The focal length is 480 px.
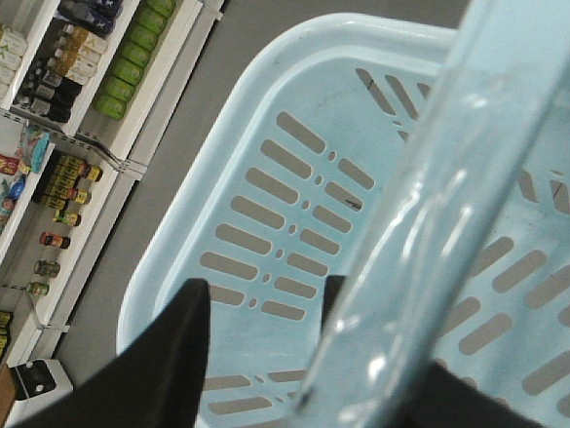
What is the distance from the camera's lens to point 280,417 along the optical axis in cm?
30.1

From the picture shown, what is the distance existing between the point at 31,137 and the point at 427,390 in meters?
2.589

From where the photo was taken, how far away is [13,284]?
8.708ft

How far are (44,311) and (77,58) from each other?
1276 millimetres

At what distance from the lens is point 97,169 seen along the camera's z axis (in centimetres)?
245.1

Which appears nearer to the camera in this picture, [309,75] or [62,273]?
[309,75]

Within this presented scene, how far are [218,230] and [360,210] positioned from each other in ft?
0.359

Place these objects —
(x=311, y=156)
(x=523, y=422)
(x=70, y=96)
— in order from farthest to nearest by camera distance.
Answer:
(x=70, y=96) → (x=311, y=156) → (x=523, y=422)

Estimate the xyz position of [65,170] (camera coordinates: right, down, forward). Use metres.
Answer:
(-1.150, -0.230, 2.502)

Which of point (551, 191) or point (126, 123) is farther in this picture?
point (126, 123)

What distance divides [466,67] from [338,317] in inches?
1.85

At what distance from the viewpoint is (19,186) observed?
2254 mm

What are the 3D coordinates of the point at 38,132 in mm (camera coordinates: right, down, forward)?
(-1187, -395, 2288)

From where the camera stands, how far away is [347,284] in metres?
0.085

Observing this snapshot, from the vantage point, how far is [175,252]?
252 millimetres

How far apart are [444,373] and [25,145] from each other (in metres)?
2.642

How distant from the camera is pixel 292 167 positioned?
0.911ft

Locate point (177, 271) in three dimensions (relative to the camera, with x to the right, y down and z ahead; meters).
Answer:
(-0.056, 0.030, 0.251)

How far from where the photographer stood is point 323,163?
0.949 feet

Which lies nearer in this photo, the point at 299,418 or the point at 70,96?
the point at 299,418

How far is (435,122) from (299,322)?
0.865ft

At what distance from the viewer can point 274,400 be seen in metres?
0.291

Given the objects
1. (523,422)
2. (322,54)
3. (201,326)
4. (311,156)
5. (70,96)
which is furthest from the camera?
(70,96)
